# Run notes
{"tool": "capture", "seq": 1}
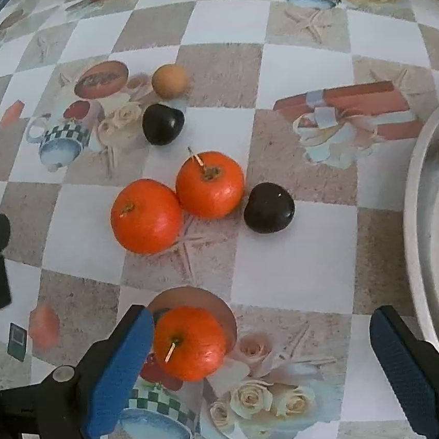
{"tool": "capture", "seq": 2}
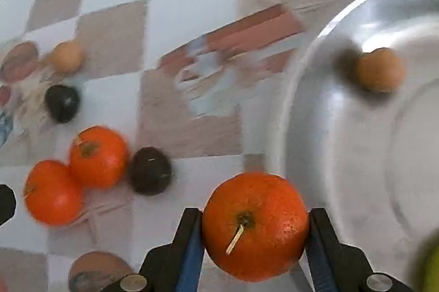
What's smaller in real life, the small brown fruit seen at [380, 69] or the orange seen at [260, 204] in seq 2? small brown fruit
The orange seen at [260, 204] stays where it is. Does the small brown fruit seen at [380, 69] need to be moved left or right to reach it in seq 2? left
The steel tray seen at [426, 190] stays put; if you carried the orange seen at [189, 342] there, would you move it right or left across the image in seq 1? right
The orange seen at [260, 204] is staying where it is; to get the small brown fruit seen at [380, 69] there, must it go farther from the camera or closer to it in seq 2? closer
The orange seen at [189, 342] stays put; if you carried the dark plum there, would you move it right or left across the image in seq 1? left
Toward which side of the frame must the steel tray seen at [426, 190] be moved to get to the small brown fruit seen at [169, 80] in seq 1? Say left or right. left
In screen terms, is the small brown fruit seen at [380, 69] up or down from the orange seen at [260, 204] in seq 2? up
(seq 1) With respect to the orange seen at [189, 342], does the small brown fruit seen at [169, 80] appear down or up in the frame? up
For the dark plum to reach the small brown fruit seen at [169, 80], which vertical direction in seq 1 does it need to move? up
